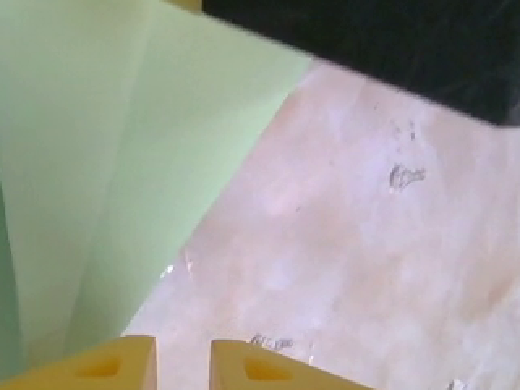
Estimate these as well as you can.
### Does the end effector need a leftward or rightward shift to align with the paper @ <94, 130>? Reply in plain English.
For the paper @ <94, 130>, it's left.

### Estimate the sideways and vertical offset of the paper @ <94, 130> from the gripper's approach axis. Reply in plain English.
It's 1.5 cm left and 2.8 cm up.

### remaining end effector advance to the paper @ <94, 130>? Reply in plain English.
2.3 cm or so.

